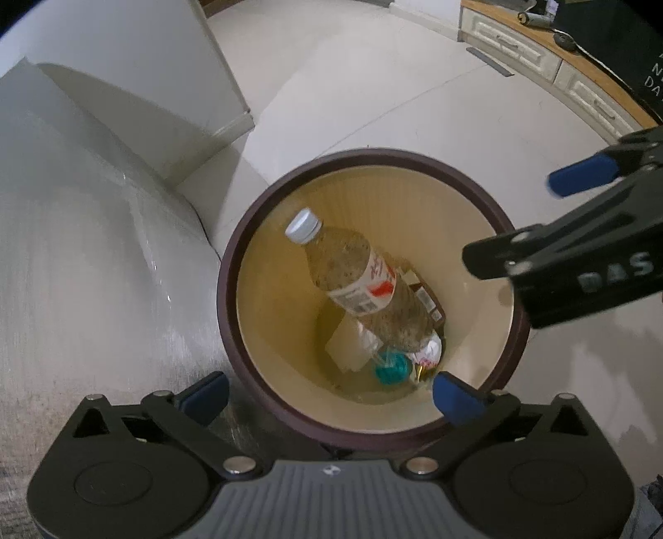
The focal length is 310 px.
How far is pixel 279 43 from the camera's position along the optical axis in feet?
3.71

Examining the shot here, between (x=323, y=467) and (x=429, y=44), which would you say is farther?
(x=429, y=44)

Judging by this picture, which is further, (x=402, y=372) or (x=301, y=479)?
(x=402, y=372)

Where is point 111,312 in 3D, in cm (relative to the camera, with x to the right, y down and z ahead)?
(-21.6, 1.0, 24.9)

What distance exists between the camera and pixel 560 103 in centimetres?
81.8

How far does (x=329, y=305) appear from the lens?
47.2 centimetres

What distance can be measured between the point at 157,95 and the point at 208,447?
0.97m

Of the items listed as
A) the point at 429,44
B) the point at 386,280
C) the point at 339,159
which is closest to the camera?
the point at 339,159

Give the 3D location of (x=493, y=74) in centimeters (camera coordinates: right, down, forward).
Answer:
(68.1, -95.8, 89.6)

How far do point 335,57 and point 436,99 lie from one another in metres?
0.51

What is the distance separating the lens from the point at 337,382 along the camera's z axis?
441 millimetres

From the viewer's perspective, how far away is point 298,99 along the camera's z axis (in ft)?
3.18

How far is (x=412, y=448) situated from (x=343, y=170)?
23.5cm

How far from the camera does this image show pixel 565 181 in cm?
14.5

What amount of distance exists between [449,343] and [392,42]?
1.39 metres

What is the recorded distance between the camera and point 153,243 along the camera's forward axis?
45.9 centimetres

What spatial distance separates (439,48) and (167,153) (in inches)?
48.01

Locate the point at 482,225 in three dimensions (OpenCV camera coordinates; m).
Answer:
(0.131, -0.067, 0.241)

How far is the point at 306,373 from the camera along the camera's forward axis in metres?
0.35

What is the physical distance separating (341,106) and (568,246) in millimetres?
1094

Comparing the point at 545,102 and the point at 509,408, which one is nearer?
the point at 509,408

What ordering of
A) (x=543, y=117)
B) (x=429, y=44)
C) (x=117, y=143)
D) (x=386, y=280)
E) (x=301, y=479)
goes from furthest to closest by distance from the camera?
(x=429, y=44)
(x=543, y=117)
(x=117, y=143)
(x=386, y=280)
(x=301, y=479)

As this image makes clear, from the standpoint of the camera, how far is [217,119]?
33.45 inches
